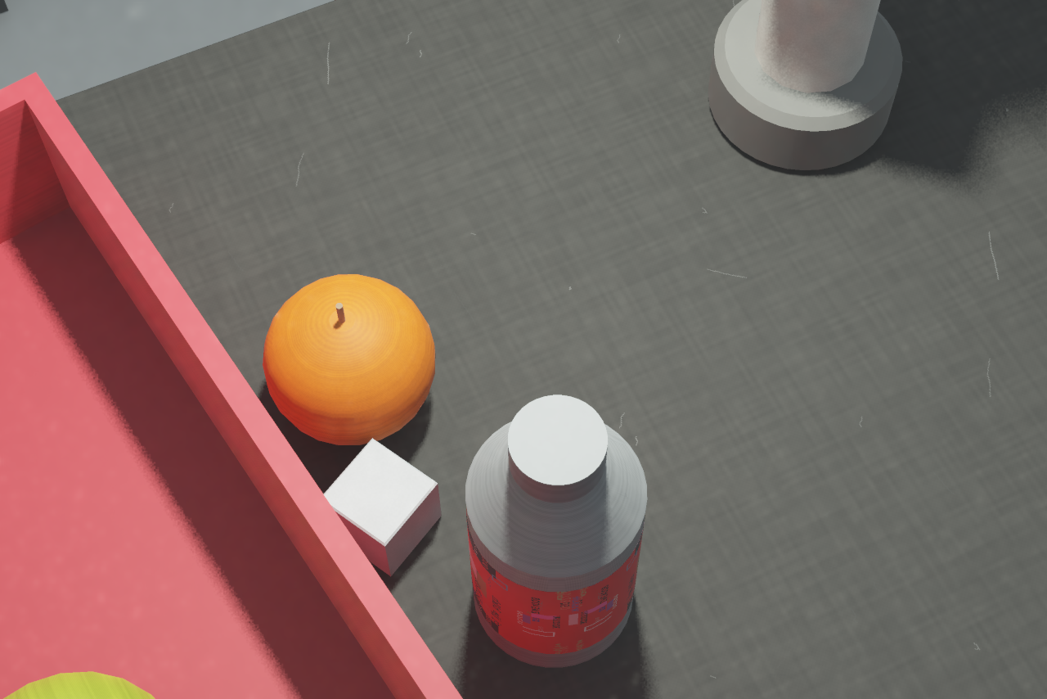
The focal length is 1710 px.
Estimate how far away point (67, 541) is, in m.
0.63
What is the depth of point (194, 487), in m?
0.64
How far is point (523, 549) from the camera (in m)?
0.53
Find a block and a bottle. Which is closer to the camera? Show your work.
Block: pixel (384, 505), depth: about 60.5 cm
Bottle: pixel (554, 533), depth: about 52.3 cm
Comparison: 52.3 < 60.5
Closer to the camera: bottle
